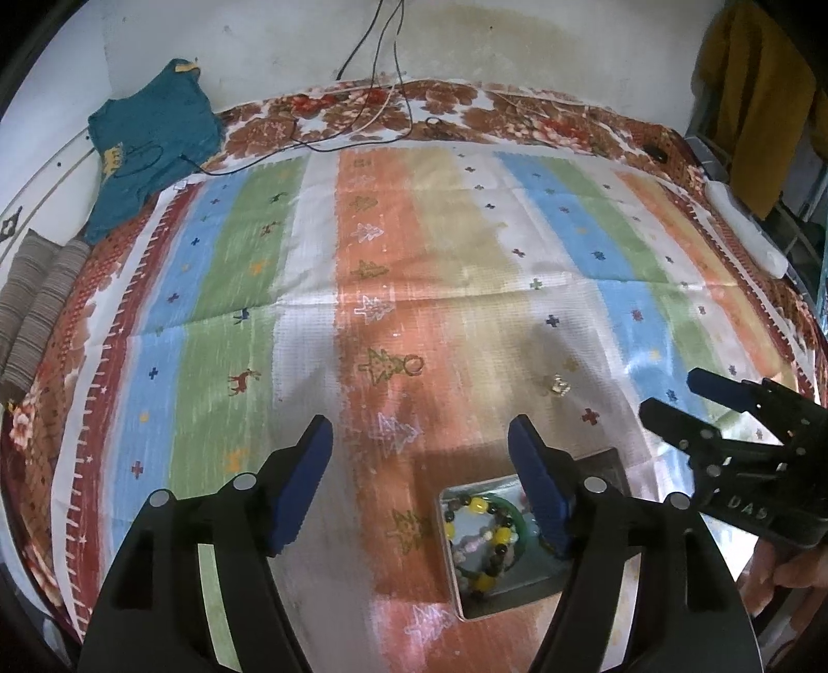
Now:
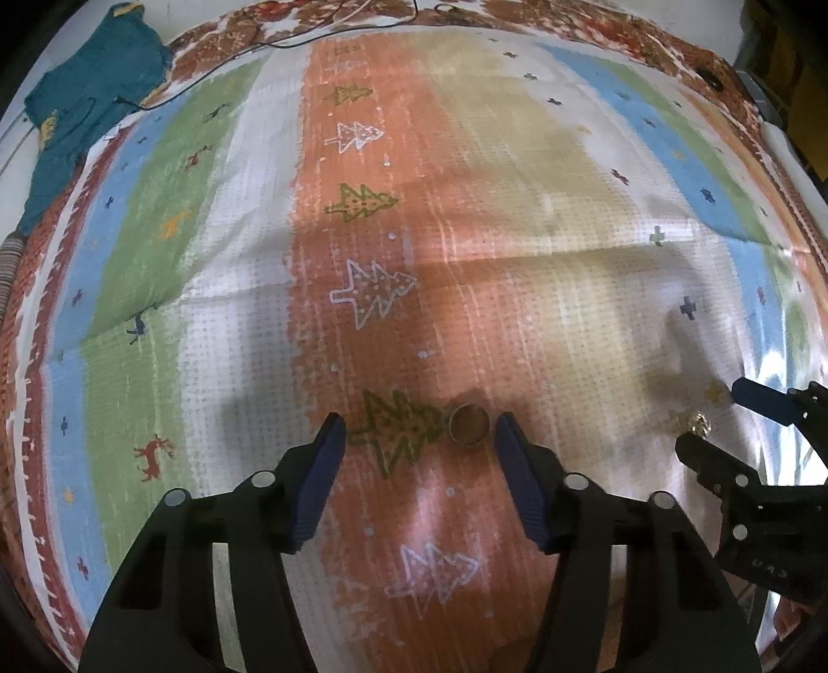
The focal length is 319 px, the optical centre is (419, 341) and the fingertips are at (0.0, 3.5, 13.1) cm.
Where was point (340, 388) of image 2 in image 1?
[357, 347]
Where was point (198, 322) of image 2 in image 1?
[287, 314]
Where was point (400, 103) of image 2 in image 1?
[393, 212]
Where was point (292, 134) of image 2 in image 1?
[331, 225]
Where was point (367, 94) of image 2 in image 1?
[374, 204]
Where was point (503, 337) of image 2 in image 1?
[433, 330]
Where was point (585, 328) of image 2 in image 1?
[476, 328]
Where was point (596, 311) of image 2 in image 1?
[483, 321]
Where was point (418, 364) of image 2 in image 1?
[393, 338]
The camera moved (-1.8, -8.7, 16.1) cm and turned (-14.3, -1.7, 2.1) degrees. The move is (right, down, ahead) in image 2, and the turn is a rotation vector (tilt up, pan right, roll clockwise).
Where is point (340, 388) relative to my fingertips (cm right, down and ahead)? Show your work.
In image 1: (357, 347)
Lens distortion: small
Without the rotation = (357, 347) rotated by (14.3, 1.7, -2.1) degrees = (364, 268)
Parallax in y = 268 - 388 = -120 px
Pixels from centre = 268 - 341 = -73 px
Depth = (focal length × move down - pixels from centre × move ahead) / parallax = (319 × (-8.7) - (-73) × 16.1) / (-120) = (-2775.3 - (-1175.3)) / (-120) = -1600 / (-120) = 13.3 cm
Right of the camera = (x - centre x) × depth / focal length = (340 - 419) × 13.3 / 319 = -3.3 cm
Down from the camera = (y - centre y) × depth / focal length = (388 - 341) × 13.3 / 319 = 2.0 cm
Offset = (right, down, depth) - fingertips = (-3.3, 2.0, 13.3) - (0.0, 3.5, 13.1) = (-3.3, -1.5, 0.2) cm
Between the fingers? maybe
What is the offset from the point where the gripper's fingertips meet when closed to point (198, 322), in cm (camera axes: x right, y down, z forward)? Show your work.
In image 1: (287, 314)
Lens distortion: too large to triangulate
Estimated depth ≈ 13.8 cm
Right of the camera ≈ -11.6 cm
Down from the camera ≈ -1.0 cm
Offset = (right, down, depth) - fingertips = (-11.6, -1.0, 13.8) - (0.0, 3.5, 13.1) = (-11.6, -4.5, 0.7) cm
Between the fingers? no
